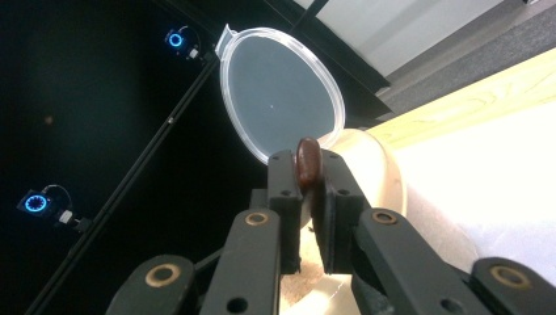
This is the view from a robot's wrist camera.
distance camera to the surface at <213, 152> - 134 centimetres.
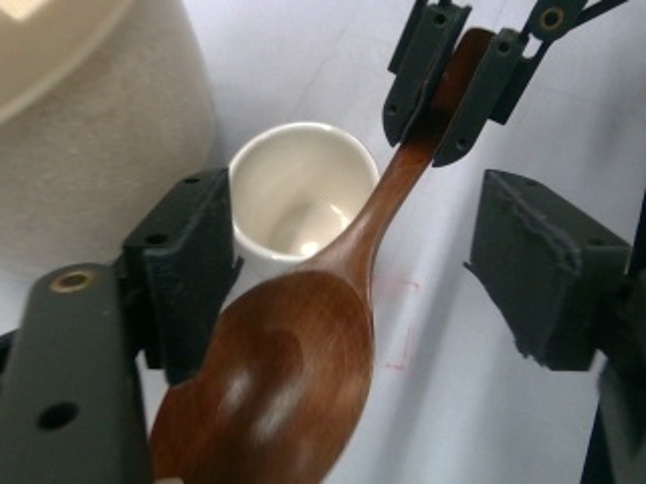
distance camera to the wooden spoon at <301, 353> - 10 centimetres.
